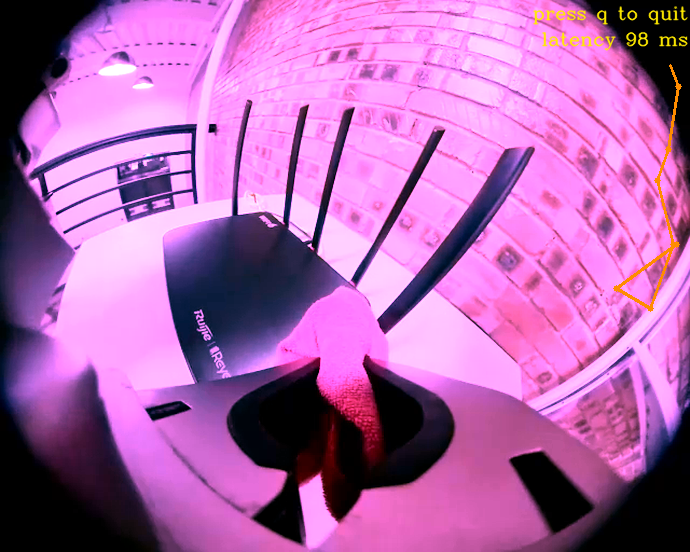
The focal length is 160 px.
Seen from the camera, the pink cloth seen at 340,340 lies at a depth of 10 centimetres.
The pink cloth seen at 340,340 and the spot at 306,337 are 3 centimetres apart.
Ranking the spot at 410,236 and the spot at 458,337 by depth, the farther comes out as the spot at 410,236.
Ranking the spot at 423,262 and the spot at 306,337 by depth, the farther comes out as the spot at 423,262.
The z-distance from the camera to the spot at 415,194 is 30 centimetres.
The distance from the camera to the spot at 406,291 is 10 centimetres.
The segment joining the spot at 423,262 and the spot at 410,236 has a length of 6 centimetres.
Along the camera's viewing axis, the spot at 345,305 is 11 centimetres out.
